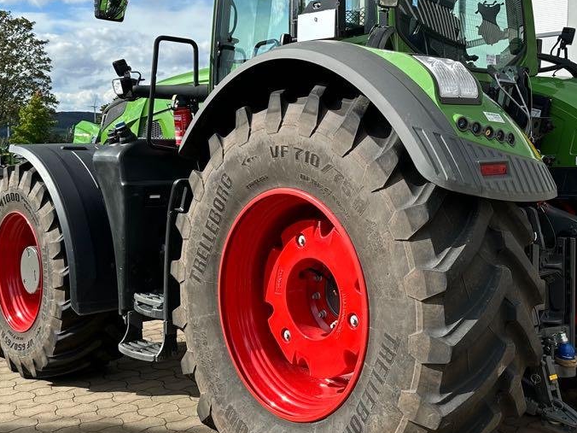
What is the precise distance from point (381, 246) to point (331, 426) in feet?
2.32

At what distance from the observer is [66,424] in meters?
4.32

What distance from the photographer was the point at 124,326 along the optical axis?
4968 millimetres

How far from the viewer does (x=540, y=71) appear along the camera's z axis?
14.6ft

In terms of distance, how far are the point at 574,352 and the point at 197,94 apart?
8.49 feet

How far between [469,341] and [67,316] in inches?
114

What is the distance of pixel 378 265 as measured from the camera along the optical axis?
267 cm

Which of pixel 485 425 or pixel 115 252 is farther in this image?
pixel 115 252

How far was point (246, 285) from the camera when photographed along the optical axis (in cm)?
340

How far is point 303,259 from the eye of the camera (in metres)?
3.15

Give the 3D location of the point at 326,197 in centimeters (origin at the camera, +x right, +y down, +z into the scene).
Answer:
(14, -7, 288)

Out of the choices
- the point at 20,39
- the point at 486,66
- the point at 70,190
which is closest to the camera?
the point at 486,66

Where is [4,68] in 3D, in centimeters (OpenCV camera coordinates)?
(-1944, -1021, 5652)

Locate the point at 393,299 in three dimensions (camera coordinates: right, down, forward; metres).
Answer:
(0.35, 0.27, 2.62)

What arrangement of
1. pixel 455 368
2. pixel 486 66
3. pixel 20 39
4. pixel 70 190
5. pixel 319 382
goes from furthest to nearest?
pixel 20 39
pixel 70 190
pixel 486 66
pixel 319 382
pixel 455 368

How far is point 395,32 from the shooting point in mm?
3347

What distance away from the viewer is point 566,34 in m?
4.32

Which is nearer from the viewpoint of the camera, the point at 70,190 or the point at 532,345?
the point at 532,345

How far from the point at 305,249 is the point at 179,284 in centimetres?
87

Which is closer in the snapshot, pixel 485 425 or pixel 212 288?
pixel 485 425

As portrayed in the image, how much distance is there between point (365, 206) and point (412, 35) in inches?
43.8

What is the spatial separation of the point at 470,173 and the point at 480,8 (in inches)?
68.4

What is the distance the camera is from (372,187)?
2.67 metres
